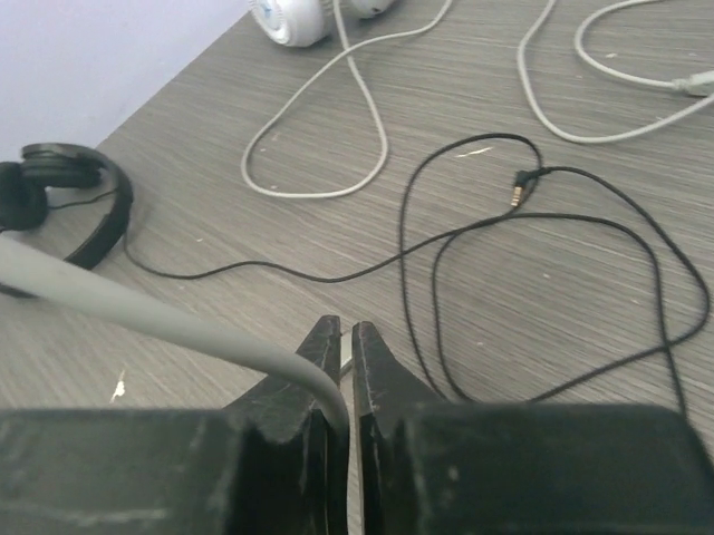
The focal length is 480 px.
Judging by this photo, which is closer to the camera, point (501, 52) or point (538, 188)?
point (538, 188)

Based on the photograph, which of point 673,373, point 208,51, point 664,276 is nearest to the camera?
point 673,373

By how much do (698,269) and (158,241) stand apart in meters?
0.376

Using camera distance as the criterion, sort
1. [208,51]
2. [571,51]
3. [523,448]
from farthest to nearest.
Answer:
[208,51] → [571,51] → [523,448]

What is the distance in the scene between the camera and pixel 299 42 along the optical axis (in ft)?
1.601

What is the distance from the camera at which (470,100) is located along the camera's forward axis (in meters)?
0.371

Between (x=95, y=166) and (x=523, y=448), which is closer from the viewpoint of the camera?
(x=523, y=448)

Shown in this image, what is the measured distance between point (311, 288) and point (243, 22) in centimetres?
45.6

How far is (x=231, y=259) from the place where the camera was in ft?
1.185

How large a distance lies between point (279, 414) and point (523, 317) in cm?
20.5

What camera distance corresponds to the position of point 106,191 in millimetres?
484

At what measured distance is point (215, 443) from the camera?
0.033 metres

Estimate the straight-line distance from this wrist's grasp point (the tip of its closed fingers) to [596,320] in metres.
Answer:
0.153

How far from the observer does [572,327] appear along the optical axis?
0.242m

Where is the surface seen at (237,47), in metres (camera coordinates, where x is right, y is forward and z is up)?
(-0.143, 0.576, 0.263)

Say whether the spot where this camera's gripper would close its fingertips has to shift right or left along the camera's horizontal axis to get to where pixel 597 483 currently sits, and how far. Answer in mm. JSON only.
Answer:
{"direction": "right", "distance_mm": 20}

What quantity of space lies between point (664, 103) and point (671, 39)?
0.219ft

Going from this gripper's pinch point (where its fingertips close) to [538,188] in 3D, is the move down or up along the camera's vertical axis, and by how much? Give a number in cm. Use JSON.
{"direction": "up", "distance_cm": 6.9}

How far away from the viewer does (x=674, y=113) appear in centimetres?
29.8

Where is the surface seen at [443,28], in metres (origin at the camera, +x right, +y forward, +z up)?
(0.079, 0.444, 0.220)

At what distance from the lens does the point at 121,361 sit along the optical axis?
33.9cm

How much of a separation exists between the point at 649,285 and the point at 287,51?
0.436 m

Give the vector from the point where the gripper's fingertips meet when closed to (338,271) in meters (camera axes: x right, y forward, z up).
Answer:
(-0.008, 0.168, 0.017)

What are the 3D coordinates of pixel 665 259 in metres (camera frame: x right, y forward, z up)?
(0.158, 0.246, 0.004)

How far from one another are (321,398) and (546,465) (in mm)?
59

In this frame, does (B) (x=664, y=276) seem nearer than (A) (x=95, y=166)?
Yes

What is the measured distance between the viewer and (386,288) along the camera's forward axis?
295mm
